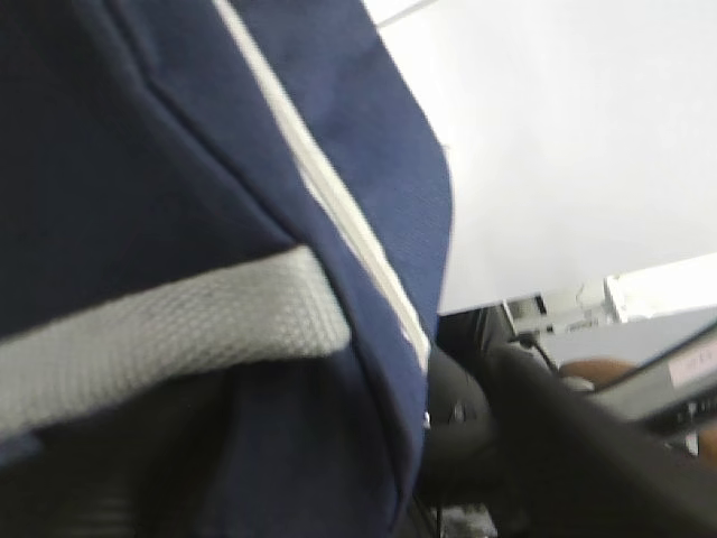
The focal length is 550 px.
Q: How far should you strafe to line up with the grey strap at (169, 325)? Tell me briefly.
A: About 1.4 inches left.
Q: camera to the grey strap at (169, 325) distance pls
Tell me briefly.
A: 3.8 inches.
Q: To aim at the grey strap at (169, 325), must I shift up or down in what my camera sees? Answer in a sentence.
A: Shift up.
